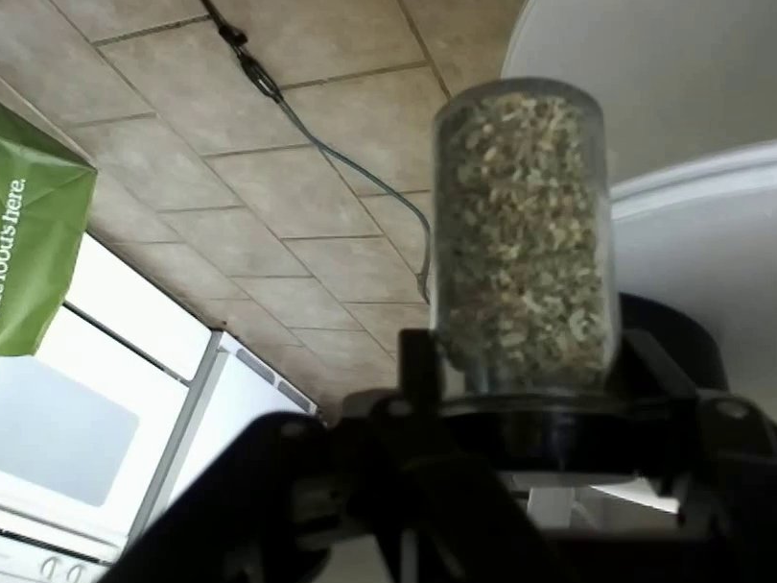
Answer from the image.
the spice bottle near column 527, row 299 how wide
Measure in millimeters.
around 40 millimeters
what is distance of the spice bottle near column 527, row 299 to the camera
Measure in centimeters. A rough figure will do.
around 15 centimeters
